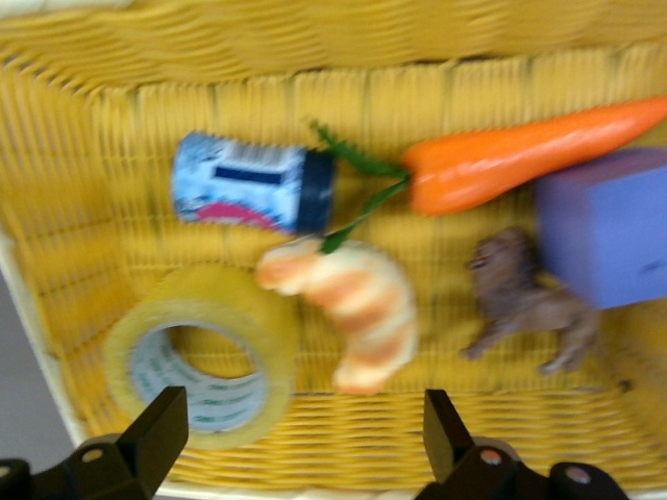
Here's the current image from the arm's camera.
Does dragging the tape at (214, 297) rightward take it away from the middle of the image?

no

Would shifting the gripper slightly leftward, as seen by the camera, bring it nearer to the tape at (214, 297)?

yes

